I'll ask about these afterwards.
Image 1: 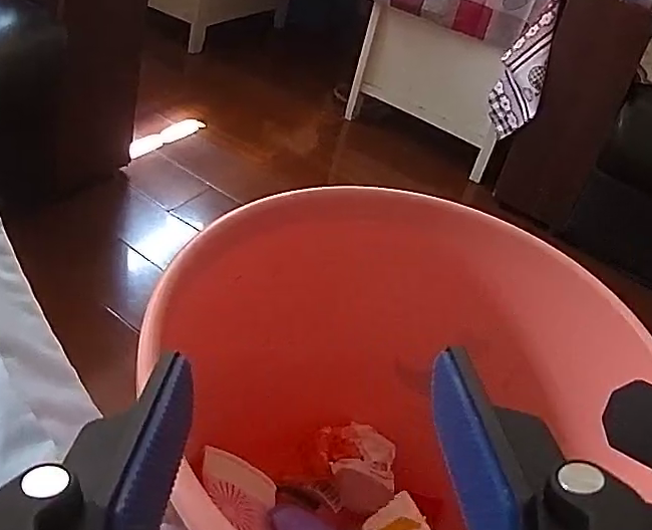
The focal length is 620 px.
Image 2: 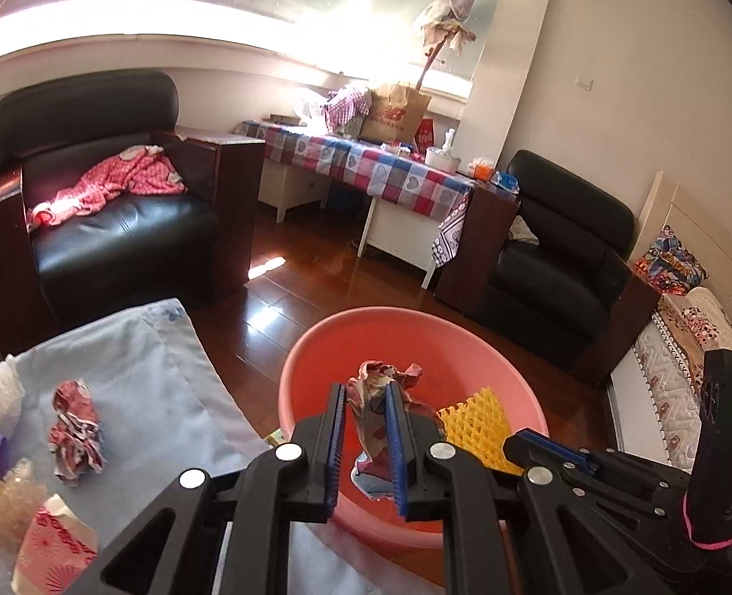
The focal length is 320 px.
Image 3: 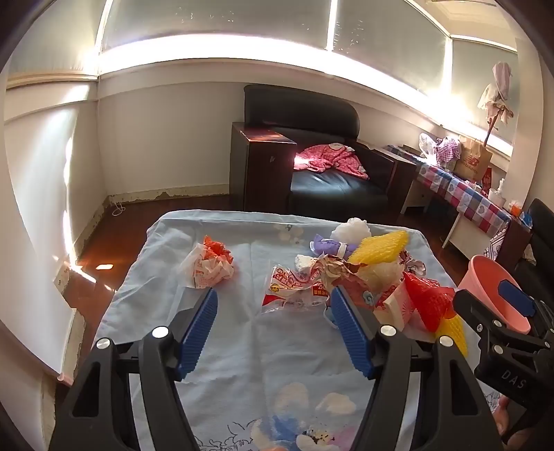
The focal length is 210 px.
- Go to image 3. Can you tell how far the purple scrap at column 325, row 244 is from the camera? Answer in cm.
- Approximately 29.7 cm.
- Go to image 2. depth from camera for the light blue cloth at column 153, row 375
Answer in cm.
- Approximately 20.1 cm.
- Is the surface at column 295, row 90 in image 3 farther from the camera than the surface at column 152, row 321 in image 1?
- Yes.
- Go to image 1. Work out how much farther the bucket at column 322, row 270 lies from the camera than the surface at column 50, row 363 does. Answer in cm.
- Approximately 8.2 cm.
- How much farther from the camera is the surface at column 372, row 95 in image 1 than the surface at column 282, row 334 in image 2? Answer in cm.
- 51.6 cm.
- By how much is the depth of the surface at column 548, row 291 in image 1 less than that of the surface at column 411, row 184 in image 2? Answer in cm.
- 92.7 cm.
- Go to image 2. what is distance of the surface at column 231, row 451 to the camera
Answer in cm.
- Approximately 17.2 cm.
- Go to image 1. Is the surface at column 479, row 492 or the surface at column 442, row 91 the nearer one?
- The surface at column 479, row 492.
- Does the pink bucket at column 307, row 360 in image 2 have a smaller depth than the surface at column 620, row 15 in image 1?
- Yes.
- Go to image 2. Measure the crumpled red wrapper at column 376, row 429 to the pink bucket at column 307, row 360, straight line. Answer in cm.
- Approximately 13.3 cm.
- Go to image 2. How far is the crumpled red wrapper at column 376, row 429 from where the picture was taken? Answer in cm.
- Approximately 11.3 cm.
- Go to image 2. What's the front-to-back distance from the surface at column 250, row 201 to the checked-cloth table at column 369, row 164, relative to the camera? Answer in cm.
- Approximately 36.9 cm.
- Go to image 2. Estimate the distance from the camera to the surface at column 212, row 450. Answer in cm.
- Approximately 17.0 cm.
